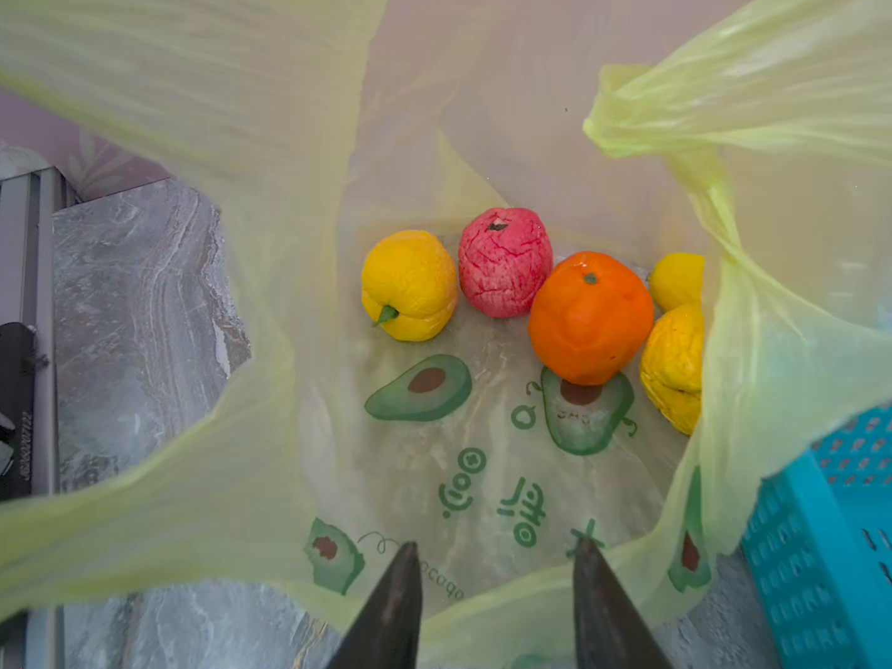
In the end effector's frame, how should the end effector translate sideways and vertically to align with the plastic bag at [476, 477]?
The gripper should go 0.7 cm to the left and 9.4 cm down.
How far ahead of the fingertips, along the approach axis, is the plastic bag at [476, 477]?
11.5 cm along the approach axis.
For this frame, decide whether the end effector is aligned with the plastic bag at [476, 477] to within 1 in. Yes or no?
No
